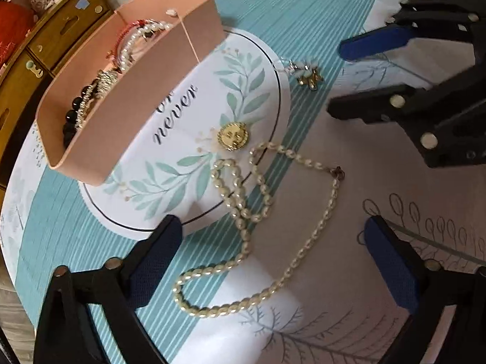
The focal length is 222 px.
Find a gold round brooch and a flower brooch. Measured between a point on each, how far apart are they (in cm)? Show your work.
Gold round brooch: pixel (233, 136), depth ≈ 13.6 cm
Flower brooch: pixel (306, 73), depth ≈ 15.6 cm
Offset in the image plane ≈ 7.0 cm
Depth offset = 15.6 - 13.6 = 2.0 cm
Distance = √(offset in the image plane² + depth offset²) = √(7.0² + 2.0²) = 7.3 cm
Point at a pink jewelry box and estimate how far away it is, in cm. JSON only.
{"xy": [135, 99], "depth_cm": 13.3}
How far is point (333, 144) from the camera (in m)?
0.134
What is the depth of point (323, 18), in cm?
18.6
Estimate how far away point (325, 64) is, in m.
0.160
